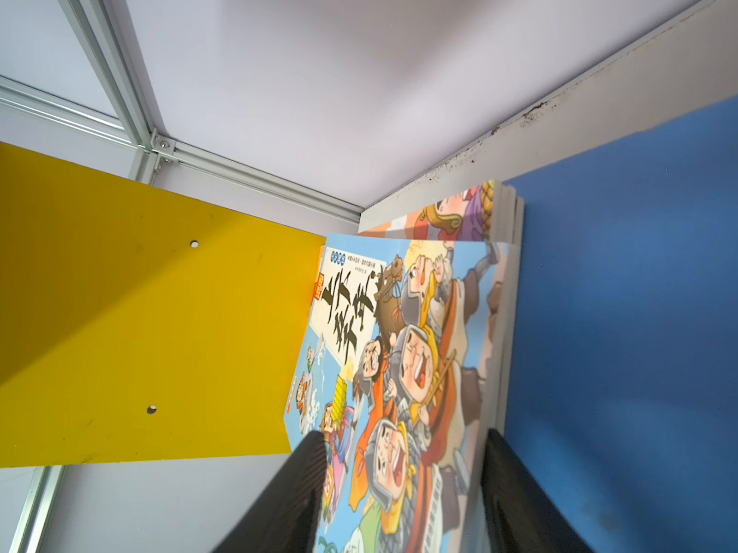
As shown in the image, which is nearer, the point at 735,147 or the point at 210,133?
the point at 735,147

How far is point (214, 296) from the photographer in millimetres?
287

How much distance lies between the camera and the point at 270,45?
344mm

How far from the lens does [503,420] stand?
0.111m

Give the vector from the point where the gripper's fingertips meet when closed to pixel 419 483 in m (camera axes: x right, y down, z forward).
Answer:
(0.010, 0.023, 0.021)

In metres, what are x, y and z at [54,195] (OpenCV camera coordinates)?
(-0.226, -0.055, 0.247)

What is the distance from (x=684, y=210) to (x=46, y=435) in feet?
1.222

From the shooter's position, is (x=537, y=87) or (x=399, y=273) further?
(x=537, y=87)

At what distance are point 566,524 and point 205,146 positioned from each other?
2.271ft

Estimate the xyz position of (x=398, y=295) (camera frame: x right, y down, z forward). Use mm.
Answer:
(16, 9, 161)

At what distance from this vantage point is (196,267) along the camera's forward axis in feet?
0.927

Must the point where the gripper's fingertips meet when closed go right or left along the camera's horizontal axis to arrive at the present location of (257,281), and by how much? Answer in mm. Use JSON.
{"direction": "left", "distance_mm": 112}

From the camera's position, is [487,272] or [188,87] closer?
[487,272]

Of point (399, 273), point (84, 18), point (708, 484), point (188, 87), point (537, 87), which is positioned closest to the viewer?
point (708, 484)

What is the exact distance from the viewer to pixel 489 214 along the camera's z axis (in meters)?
0.118

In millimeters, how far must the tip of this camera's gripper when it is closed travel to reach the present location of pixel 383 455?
52

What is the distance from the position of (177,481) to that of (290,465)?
68.8 cm

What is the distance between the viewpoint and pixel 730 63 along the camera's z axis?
0.172 metres

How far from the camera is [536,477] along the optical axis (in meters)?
0.098

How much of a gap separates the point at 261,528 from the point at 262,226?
0.268m

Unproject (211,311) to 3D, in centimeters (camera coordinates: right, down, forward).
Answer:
(-13.6, 2.8, 28.5)

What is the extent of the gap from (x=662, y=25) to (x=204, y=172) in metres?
0.694

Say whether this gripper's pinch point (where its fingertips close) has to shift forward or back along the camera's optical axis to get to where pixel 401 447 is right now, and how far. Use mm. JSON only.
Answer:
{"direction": "forward", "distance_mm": 34}

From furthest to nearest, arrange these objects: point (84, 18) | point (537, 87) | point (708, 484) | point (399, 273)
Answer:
point (84, 18)
point (537, 87)
point (399, 273)
point (708, 484)

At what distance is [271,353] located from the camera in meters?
0.305

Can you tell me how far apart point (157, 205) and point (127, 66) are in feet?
0.864

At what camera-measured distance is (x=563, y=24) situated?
249 millimetres
